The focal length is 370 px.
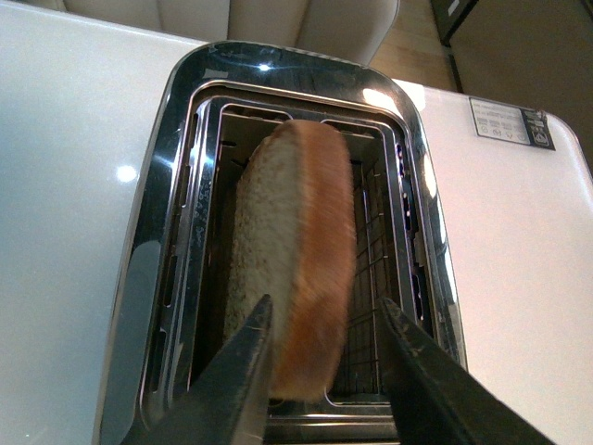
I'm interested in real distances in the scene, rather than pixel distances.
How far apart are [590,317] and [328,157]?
50.7cm

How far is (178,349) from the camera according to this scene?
142 mm

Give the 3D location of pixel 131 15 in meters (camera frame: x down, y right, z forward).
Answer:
(-0.313, -0.245, 0.540)

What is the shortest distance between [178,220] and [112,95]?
333 mm

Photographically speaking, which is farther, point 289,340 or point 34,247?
point 34,247

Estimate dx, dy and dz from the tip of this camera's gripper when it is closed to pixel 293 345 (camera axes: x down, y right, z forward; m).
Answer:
(0.009, -0.009, -0.001)

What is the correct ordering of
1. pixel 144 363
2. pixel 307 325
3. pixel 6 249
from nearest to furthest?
pixel 307 325 → pixel 144 363 → pixel 6 249

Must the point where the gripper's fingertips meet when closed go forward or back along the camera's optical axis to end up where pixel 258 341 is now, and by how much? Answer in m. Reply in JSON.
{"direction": "back", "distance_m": 0.021}

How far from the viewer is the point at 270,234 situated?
0.425 ft

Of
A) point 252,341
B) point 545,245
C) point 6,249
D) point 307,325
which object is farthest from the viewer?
point 545,245

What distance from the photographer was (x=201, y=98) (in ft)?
0.636

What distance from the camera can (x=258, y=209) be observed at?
0.150m

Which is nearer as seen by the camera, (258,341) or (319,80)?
(258,341)

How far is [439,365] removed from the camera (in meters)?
0.073

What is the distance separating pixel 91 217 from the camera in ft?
1.161

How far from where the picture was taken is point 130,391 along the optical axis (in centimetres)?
13.0

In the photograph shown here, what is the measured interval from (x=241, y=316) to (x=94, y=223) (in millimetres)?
270

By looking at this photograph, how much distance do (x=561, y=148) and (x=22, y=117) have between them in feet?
2.356

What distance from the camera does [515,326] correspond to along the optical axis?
1.381 ft

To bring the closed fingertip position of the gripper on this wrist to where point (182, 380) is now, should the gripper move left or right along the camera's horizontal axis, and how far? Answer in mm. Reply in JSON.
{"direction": "left", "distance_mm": 51}

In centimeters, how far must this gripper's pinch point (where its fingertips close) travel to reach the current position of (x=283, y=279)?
1.6

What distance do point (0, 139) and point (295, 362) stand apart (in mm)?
415

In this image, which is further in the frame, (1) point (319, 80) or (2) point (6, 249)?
(2) point (6, 249)

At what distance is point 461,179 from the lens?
49.0 centimetres

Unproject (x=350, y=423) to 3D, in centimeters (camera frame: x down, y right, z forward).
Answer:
(7.4, 2.1, 13.9)

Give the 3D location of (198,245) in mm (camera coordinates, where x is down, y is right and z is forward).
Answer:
(8, -43, 161)

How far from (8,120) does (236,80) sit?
317 mm
